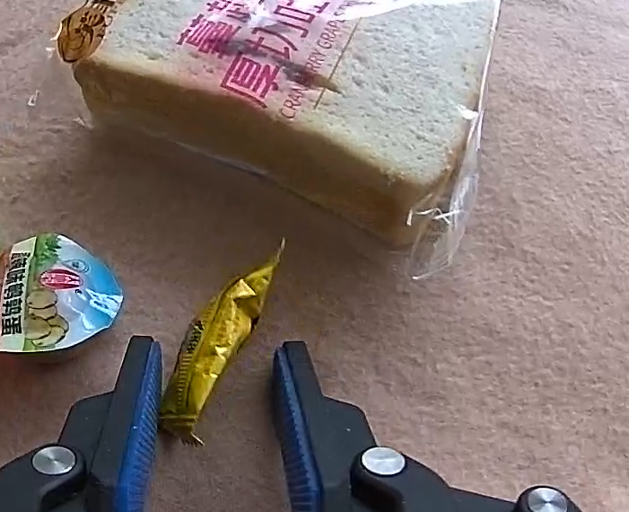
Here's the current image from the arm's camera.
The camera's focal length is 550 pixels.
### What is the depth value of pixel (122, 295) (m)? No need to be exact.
0.13 m

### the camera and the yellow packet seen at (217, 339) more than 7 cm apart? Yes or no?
yes

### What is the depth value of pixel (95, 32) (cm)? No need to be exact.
13 cm

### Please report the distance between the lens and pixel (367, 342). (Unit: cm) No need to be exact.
13 cm

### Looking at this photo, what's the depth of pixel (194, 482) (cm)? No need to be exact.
11 cm

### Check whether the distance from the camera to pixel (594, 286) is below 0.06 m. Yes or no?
no

